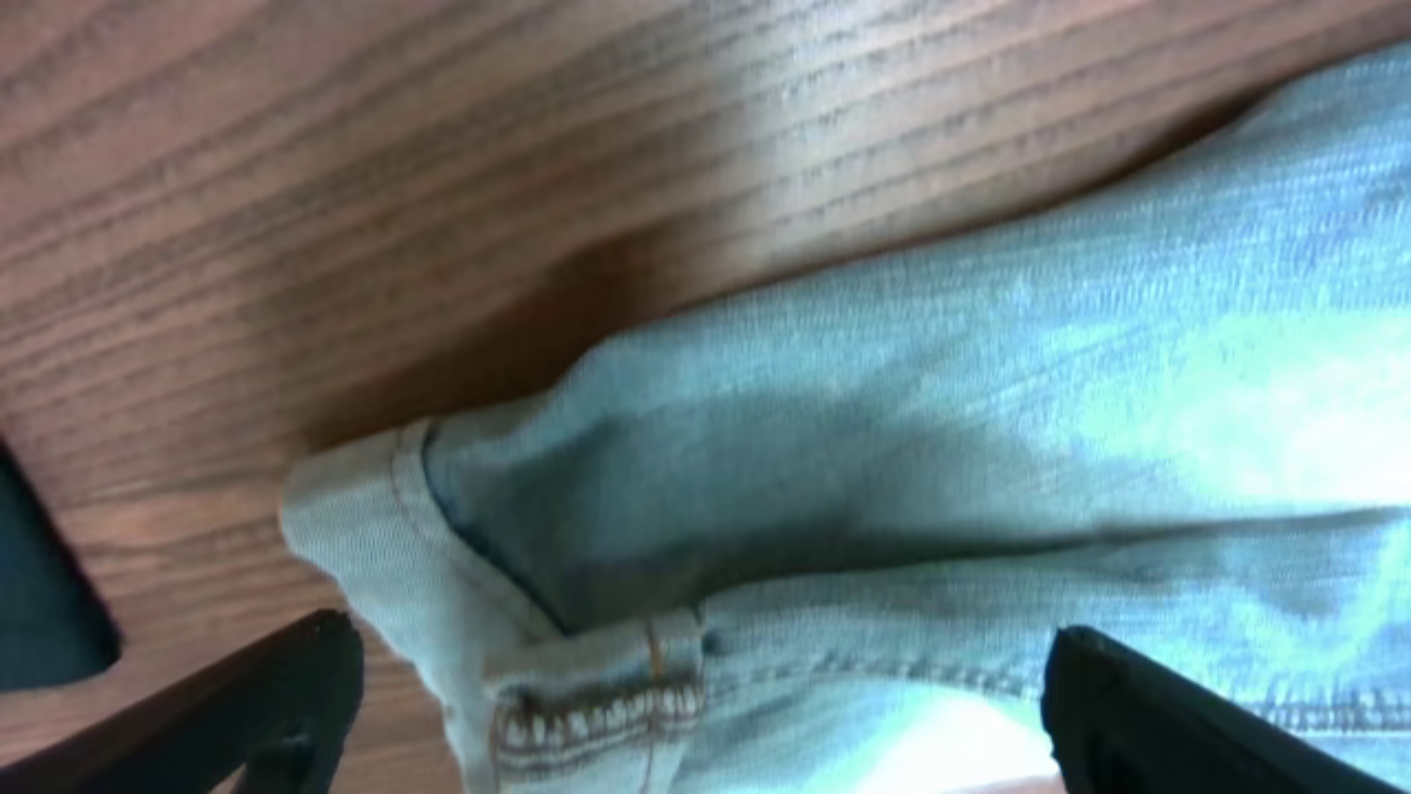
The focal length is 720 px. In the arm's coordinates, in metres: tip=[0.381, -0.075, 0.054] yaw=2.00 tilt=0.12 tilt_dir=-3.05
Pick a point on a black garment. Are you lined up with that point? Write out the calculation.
Black garment: at (56, 627)
Spot straight below the gripper: (694, 471)
Offset right in the image: about -0.141 m
Offset up in the image: about -0.038 m
Image right, in the arm's axes = (cos(yaw), sin(yaw)) = (cos(2.00), sin(2.00)) = (-0.416, 0.909)
Image up, in the arm's axes = (-sin(yaw), cos(yaw)) = (-0.909, -0.416)
Move = offset right * image right + offset up * image up = -0.141 * (-0.416, 0.909) + (-0.038) * (-0.909, -0.416) = (0.093, -0.112) m
New position = tip + move = (0.381, -0.075) + (0.093, -0.112) = (0.474, -0.187) m
Distance to move = sqrt(0.093^2 + (-0.112)^2) = 0.146 m
Lined up (within 0.02 m)? 0.146 >= 0.02, so no
